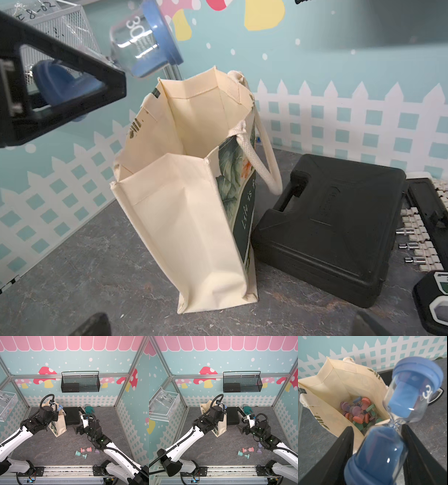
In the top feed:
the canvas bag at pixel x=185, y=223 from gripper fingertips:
22 centimetres
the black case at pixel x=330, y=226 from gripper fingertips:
32 centimetres
